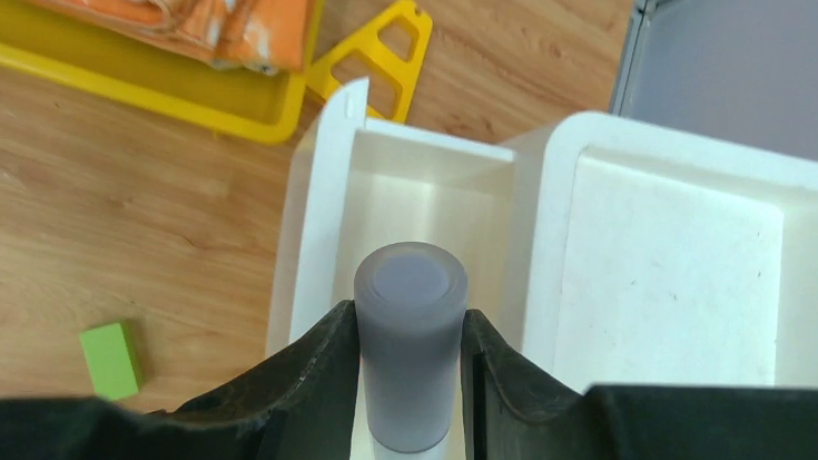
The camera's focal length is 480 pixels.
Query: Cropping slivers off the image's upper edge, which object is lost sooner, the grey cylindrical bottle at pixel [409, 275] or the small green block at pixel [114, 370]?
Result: the grey cylindrical bottle
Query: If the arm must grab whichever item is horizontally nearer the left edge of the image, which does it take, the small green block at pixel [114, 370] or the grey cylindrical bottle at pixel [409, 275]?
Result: the small green block
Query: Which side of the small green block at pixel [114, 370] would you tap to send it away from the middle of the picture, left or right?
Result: right
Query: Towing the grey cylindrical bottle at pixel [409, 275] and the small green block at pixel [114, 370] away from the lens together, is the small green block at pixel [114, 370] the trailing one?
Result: no
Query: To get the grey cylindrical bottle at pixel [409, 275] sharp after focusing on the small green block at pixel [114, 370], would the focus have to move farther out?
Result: no
